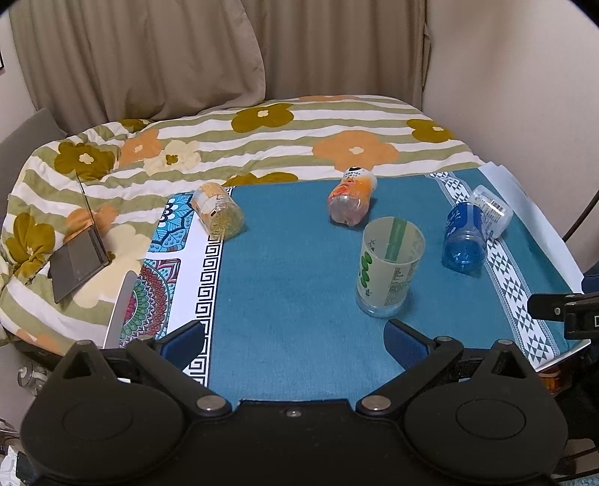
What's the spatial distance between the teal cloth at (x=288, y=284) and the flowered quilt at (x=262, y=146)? 73.0 centimetres.
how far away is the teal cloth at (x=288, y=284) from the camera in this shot 36.5 centimetres.
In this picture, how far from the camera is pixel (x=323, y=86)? 127.7 centimetres.
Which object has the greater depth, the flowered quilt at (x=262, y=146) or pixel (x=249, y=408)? The flowered quilt at (x=262, y=146).
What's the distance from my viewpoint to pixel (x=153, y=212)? 77.2 centimetres.
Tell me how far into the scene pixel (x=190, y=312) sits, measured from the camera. 34.4 centimetres.
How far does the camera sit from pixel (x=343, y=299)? 34.7 centimetres.
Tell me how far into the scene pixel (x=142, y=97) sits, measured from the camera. 116.9 centimetres.
